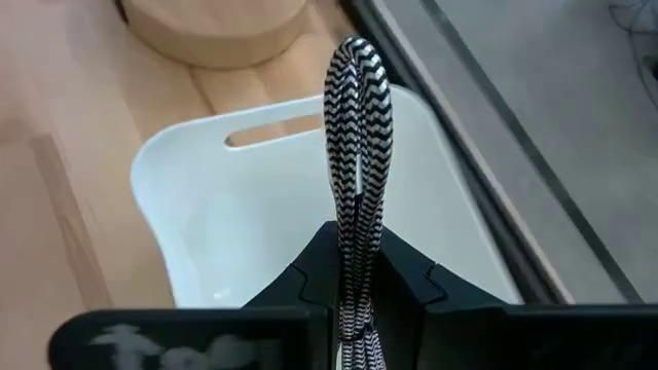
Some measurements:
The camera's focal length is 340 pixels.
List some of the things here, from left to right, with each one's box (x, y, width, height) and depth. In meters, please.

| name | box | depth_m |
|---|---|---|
| round wooden board | [123, 0, 183, 68] | 0.208 |
| white plastic cutting board | [132, 86, 387, 221] | 0.205 |

